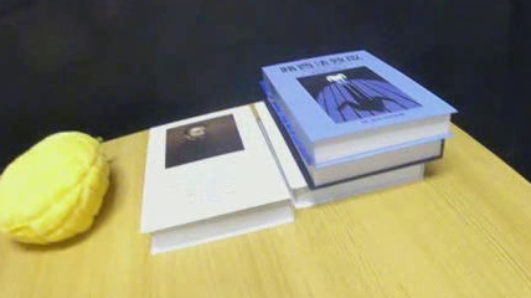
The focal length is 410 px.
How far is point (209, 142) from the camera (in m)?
0.55
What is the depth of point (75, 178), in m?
0.44
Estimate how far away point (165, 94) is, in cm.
73.0
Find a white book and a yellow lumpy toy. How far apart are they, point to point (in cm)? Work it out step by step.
White book: at (214, 198), depth ≈ 43.6 cm
Yellow lumpy toy: at (49, 195), depth ≈ 41.9 cm
Difference in the image plane ≈ 19.2 cm
Depth difference = 43.6 - 41.9 = 1.7 cm
Straight-line distance = sqrt(difference in the image plane^2 + depth difference^2) = sqrt(19.2^2 + 1.7^2) = 19.3 cm
